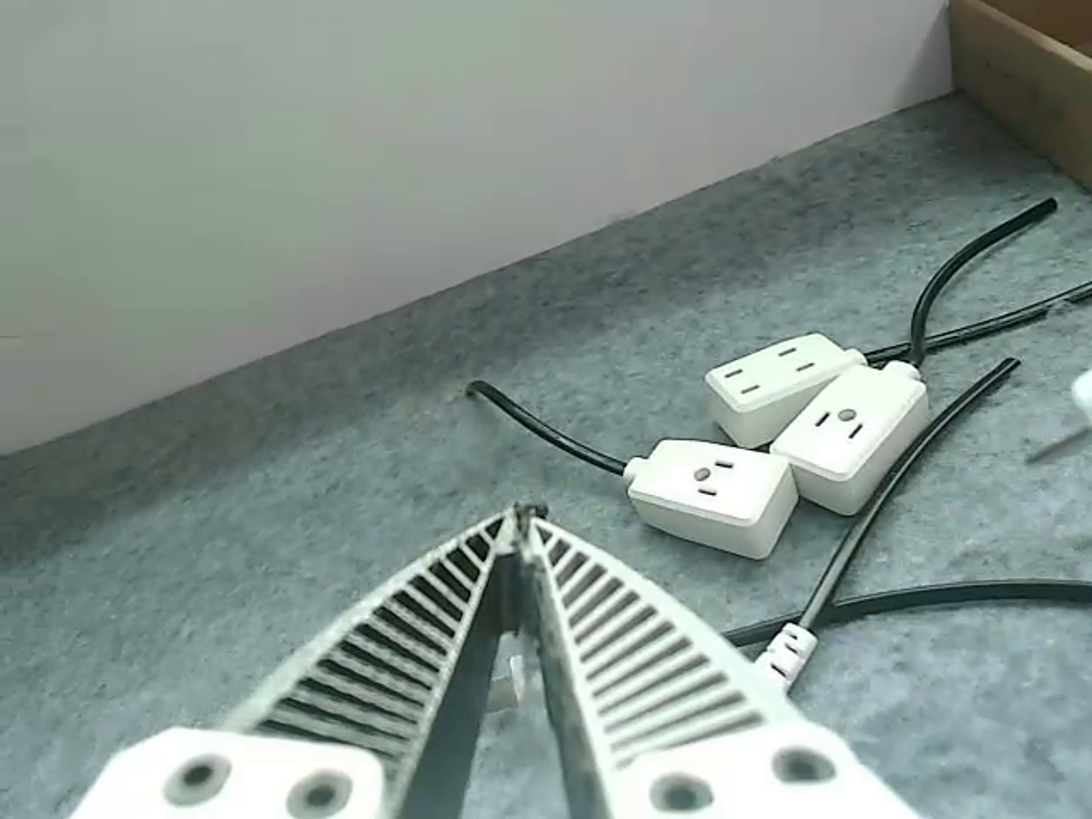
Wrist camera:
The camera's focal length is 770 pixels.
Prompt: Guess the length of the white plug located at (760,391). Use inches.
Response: Roughly 2.1 in.

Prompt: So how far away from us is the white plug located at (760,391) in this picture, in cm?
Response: Roughly 26.6 cm.

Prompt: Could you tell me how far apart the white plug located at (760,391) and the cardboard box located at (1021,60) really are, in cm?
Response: Roughly 21.7 cm.

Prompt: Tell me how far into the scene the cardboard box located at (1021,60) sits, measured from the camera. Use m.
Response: Roughly 0.342 m.

